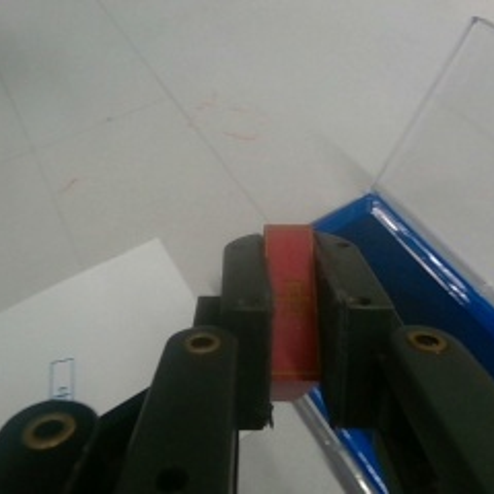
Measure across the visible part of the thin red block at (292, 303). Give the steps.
True span ≈ 4.0 cm
Opposite edges: (288, 226), (297, 396)
Apparent span = √((297 − 288)² + (396 − 226)²) = 170 px
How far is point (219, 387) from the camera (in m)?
0.061
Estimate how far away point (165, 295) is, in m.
0.207
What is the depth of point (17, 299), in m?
0.211
